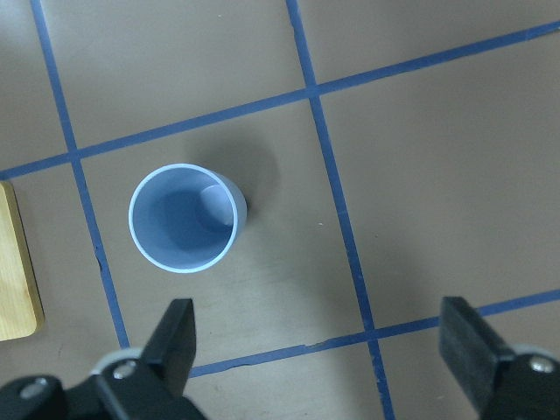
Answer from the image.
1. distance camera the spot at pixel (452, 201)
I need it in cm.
37.3 centimetres.
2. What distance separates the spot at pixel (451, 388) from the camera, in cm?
38.5 centimetres.
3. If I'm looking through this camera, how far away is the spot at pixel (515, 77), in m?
0.362 metres.
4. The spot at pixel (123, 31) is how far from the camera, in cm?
38.5 centimetres.
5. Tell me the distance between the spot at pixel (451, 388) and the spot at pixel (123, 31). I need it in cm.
45.7 centimetres.
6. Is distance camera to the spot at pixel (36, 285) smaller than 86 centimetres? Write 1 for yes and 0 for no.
1
